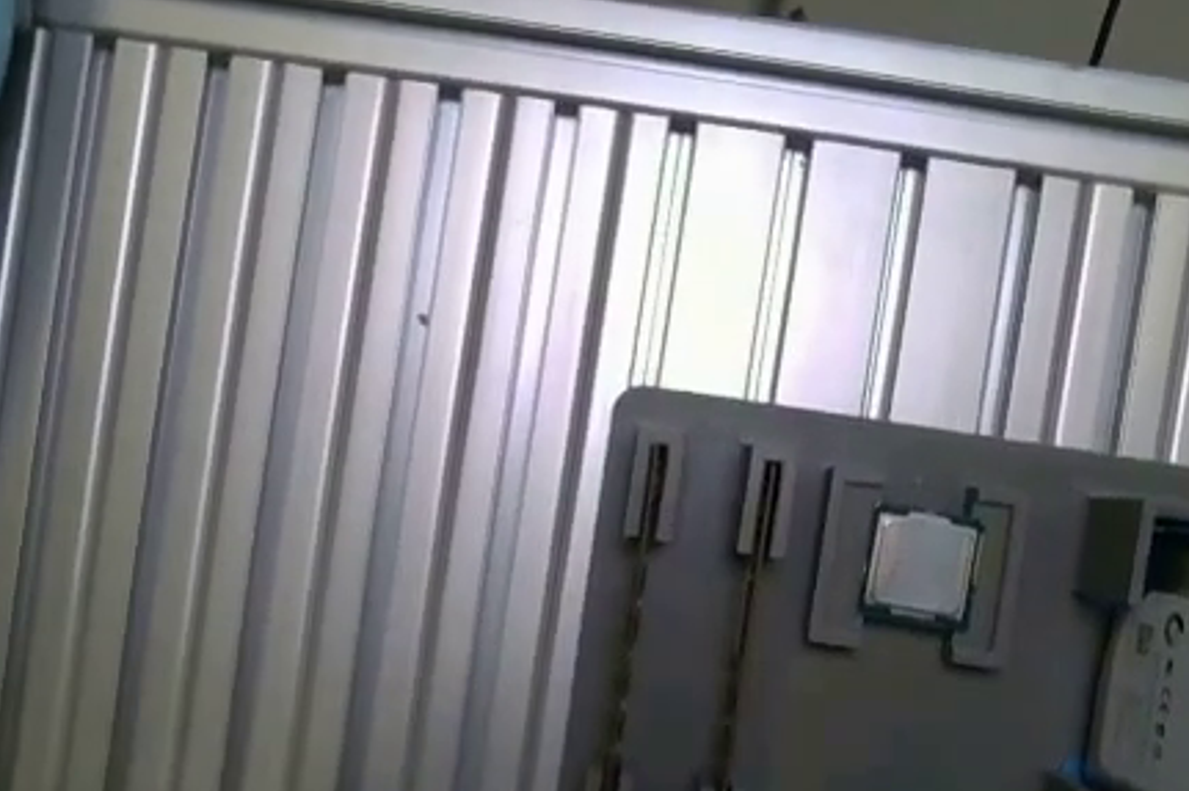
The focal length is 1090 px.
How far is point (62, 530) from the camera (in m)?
0.369
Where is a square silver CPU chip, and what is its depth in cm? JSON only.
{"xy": [920, 555], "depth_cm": 34.9}
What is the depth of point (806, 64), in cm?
36.4
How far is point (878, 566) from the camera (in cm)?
34.9
